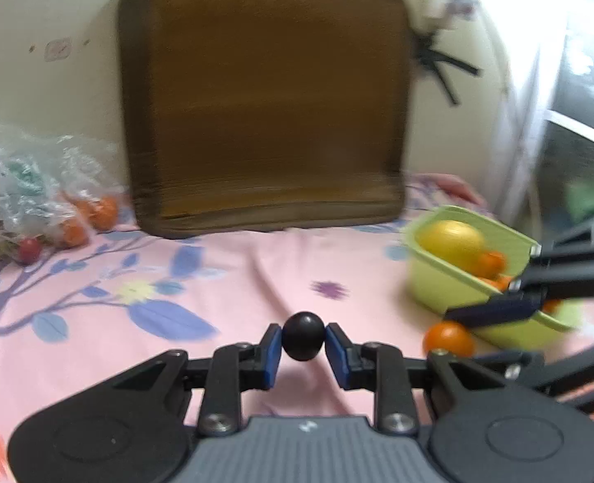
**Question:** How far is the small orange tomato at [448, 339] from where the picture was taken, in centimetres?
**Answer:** 14.8 cm

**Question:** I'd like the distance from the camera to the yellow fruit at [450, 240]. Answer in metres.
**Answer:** 0.224 m

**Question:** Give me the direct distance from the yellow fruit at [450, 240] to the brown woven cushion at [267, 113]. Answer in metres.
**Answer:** 0.243 m

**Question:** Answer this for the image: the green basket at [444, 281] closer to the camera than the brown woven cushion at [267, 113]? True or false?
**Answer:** True

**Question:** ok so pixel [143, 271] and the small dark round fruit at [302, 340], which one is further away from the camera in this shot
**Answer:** Pixel [143, 271]

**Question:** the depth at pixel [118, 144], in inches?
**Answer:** 11.8 in

